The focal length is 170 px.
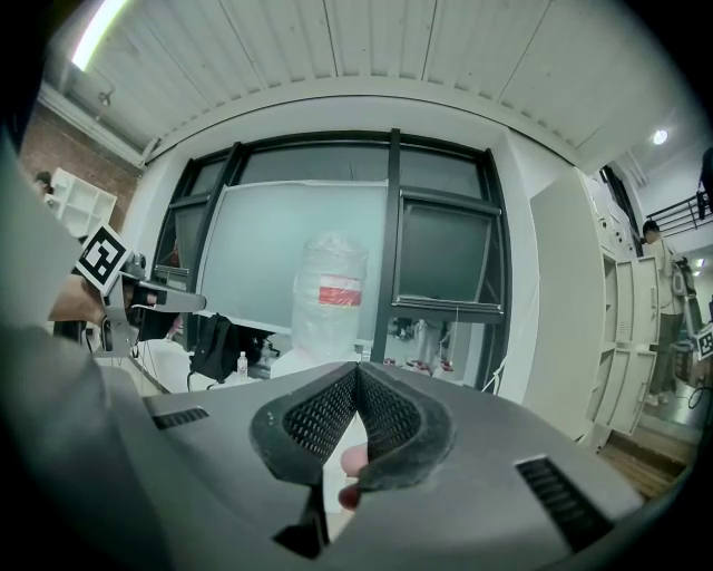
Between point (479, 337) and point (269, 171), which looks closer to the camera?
point (479, 337)

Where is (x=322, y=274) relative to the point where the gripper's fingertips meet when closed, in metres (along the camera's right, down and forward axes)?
(-0.112, -0.063, 0.448)

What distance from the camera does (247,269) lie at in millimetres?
1245

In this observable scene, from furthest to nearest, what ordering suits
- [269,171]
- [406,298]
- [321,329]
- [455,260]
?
[269,171] → [455,260] → [406,298] → [321,329]

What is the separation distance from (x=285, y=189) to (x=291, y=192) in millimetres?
75

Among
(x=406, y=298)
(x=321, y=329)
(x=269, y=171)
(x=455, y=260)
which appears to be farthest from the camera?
(x=269, y=171)

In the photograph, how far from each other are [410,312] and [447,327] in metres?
0.421

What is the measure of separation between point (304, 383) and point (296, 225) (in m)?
1.354

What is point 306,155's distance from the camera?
1.394 metres

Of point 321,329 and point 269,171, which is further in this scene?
point 269,171

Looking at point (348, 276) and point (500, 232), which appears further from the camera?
point (500, 232)

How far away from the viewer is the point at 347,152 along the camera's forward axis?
53.84 inches

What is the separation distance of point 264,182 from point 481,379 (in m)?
2.553

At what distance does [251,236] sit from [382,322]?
1260 mm

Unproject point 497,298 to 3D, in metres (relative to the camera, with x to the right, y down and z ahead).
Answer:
(1.048, 0.153, 1.057)

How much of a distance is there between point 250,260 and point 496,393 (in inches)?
85.36

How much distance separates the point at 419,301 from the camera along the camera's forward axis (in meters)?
1.048

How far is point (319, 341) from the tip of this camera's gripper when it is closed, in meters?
0.473

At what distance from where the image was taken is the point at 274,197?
130.4 cm

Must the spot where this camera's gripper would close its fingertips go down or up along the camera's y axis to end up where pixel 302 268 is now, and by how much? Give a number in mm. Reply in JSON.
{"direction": "up", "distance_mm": 89}

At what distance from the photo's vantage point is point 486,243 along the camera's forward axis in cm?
117.1

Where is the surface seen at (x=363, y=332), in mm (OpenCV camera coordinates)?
(38, 372, 1111)

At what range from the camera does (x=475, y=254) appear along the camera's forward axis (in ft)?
3.861

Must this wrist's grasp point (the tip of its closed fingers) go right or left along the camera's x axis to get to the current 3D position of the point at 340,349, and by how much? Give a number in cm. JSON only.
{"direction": "left", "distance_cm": 5.5}

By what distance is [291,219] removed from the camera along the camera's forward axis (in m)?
1.266

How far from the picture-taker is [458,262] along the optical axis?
117.6 centimetres

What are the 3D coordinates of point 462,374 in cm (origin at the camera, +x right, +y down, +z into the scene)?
(87.4, 80.3, 116.6)
